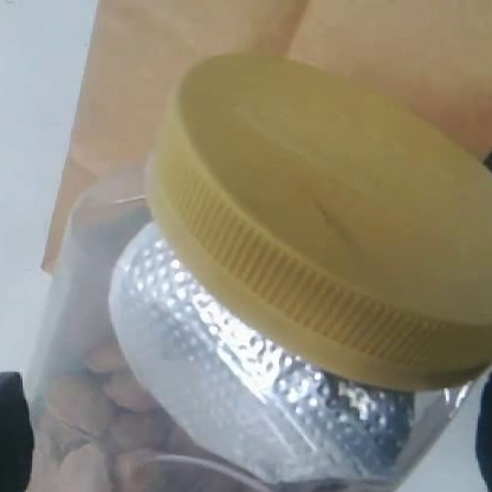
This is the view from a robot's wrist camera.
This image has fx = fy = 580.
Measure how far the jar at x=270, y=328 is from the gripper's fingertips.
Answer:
roughly 1.1in
